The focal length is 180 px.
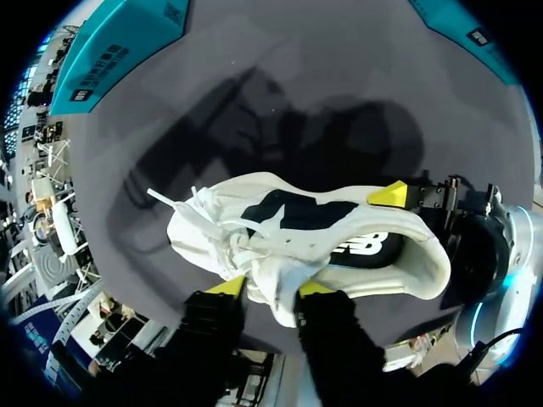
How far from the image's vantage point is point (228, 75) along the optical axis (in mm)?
174

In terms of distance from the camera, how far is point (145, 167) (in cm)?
23.5

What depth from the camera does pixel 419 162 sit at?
0.520 ft

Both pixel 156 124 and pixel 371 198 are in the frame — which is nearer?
pixel 371 198

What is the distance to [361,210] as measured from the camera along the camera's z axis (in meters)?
0.129

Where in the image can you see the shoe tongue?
(271, 275)

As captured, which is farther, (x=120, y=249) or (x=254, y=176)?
(x=120, y=249)

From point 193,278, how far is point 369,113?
1.171ft

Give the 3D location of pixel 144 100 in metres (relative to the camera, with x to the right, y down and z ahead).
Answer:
(-0.207, -0.177, 0.201)

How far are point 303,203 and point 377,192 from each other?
73 mm

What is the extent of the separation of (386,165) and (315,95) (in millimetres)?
113

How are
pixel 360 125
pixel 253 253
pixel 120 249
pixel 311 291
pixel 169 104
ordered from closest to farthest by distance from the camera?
pixel 311 291 → pixel 253 253 → pixel 360 125 → pixel 169 104 → pixel 120 249

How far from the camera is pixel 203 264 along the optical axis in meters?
0.187

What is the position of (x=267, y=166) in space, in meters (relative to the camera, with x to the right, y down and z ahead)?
(-0.003, -0.047, 0.200)

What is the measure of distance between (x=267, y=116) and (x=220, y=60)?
110mm

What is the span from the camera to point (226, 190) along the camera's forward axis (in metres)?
0.182

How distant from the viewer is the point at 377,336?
24.7 cm

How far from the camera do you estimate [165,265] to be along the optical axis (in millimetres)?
287
